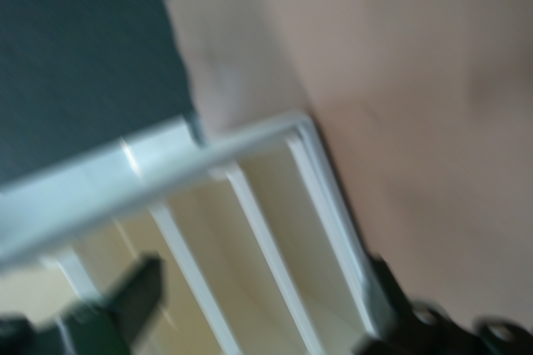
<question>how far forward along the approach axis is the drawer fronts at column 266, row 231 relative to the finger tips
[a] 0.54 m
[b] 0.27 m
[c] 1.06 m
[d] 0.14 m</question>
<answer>[d] 0.14 m</answer>
